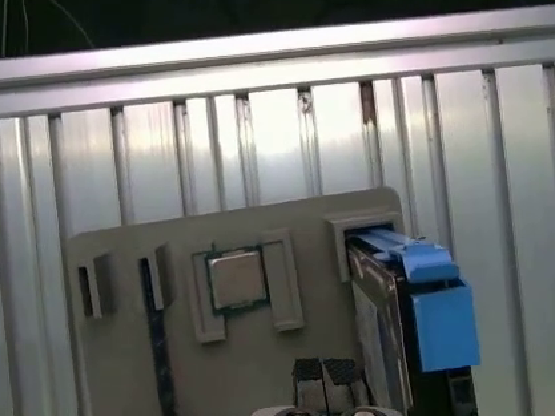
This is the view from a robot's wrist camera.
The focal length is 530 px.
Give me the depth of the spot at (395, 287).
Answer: Estimated at 0.182 metres.
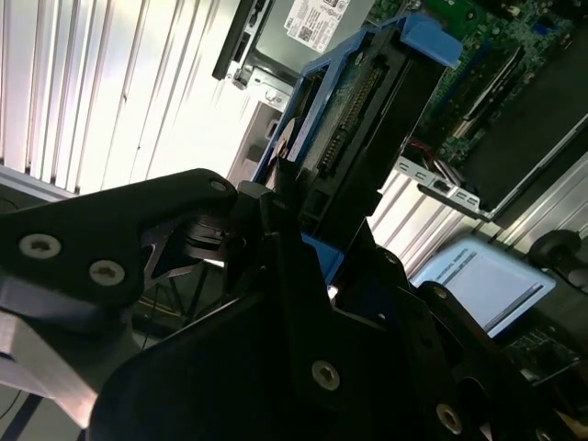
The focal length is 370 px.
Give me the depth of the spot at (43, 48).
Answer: Estimated at 0.488 metres.
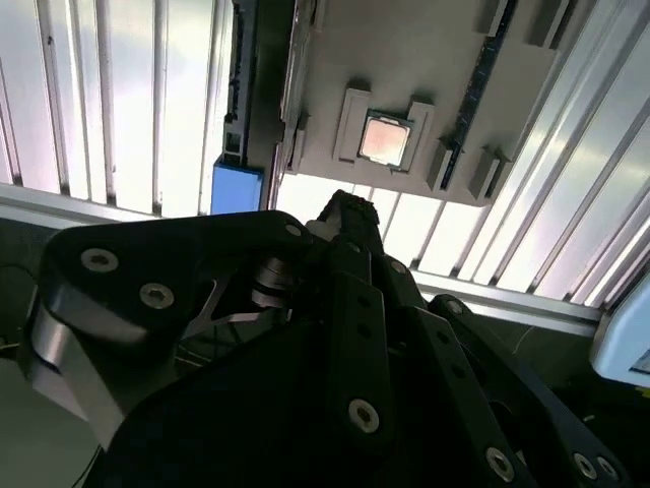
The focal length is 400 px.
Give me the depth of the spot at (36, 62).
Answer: Estimated at 0.295 metres.
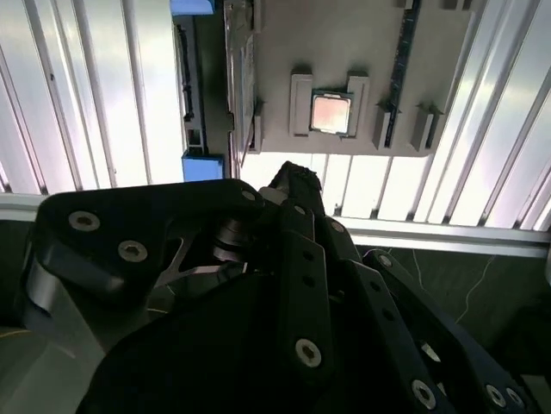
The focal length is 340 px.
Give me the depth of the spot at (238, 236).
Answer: Estimated at 0.109 metres.
